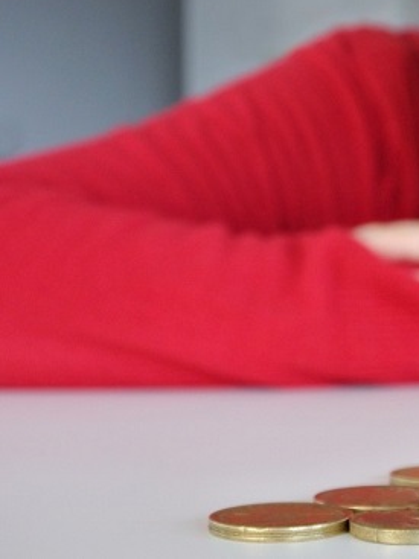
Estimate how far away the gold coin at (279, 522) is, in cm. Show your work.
Edges: (208, 521), (348, 521)
Physical size ~ 2.6 cm
Size in the image = 348 - 208 = 140 px
Focal length ~ 2490 px
Distance from the camera = focal length * physical size / size in the image = 2490 * 2.6 / 140 = 46.2 cm
